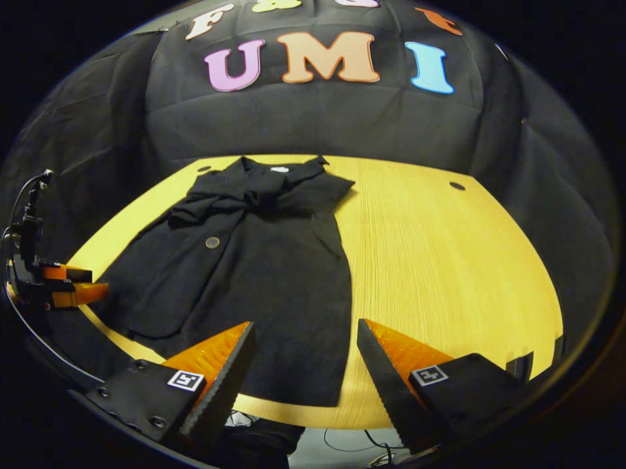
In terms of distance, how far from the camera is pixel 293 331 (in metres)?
0.192

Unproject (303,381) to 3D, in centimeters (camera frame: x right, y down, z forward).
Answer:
(-0.6, 14.4, 14.6)

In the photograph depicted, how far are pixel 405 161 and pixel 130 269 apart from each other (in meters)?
0.893

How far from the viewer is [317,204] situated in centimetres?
40.4

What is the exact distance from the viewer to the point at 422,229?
1.173 feet

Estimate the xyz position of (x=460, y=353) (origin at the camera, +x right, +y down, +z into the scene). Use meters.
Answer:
(0.164, 0.138, 0.156)

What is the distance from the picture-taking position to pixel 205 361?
0.262ft

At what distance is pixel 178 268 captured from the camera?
0.797ft

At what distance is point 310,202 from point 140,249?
1.108ft

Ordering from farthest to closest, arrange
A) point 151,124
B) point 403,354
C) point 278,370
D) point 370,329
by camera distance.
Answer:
1. point 151,124
2. point 278,370
3. point 370,329
4. point 403,354

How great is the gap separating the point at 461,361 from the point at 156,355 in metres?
0.268

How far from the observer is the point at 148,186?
2.923 ft

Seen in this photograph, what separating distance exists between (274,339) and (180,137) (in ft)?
3.640

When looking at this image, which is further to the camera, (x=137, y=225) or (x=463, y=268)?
(x=137, y=225)

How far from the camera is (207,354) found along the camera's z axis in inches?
3.46

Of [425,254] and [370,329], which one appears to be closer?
[370,329]

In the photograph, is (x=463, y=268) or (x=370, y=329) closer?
(x=370, y=329)

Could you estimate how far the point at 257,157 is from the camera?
770 mm

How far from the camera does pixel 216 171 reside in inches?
23.07

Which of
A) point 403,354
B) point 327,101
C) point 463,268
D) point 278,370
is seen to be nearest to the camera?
point 403,354

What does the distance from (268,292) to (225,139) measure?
2.859ft

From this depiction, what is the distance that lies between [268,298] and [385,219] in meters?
0.267

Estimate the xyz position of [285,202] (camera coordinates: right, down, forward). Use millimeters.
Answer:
(-49, -70, 397)
